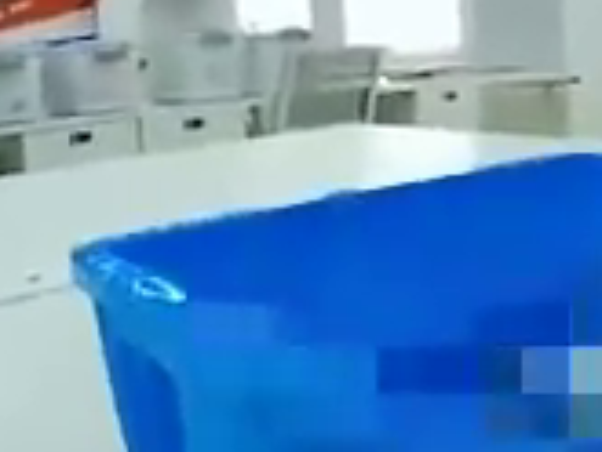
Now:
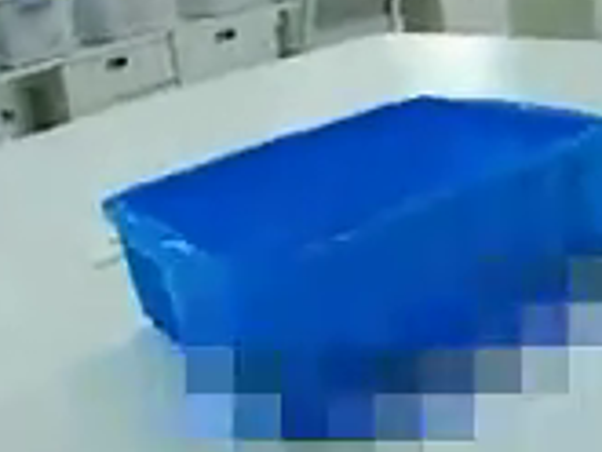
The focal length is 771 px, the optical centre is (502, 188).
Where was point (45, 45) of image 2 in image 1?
[10, 109]
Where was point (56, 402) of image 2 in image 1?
out of view
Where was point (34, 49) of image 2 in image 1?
out of view
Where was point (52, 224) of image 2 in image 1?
out of view
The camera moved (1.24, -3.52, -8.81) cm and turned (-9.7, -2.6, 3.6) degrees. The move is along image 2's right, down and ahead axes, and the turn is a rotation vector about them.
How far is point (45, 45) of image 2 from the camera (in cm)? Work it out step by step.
Same point in image 1: (10, 109)
Lens distortion: too large to triangulate
Depth: about 204.7 cm
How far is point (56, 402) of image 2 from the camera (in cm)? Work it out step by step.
Same point in image 1: out of view, so can't triangulate
Depth: about 31.5 cm
